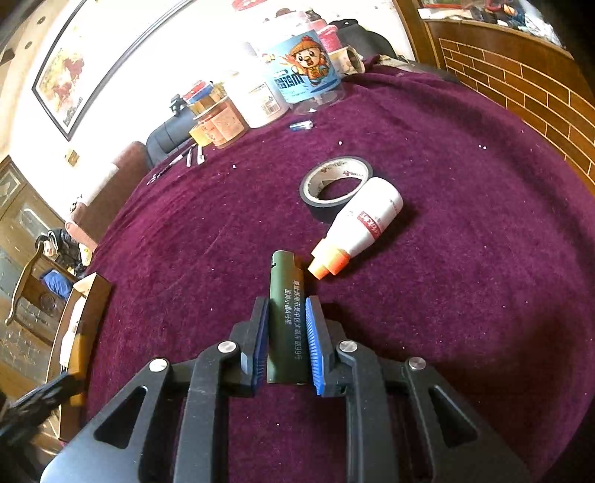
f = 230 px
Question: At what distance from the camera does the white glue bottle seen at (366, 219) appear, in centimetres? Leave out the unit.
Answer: 11.8

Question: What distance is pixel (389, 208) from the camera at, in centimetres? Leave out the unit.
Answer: 11.8

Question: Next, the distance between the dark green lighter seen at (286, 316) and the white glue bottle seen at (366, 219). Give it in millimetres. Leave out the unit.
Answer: 66

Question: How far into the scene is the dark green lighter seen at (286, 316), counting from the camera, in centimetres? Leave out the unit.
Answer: 11.0

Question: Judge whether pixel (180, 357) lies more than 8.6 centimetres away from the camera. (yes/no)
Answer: yes

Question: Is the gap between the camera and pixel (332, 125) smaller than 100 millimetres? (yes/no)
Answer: no

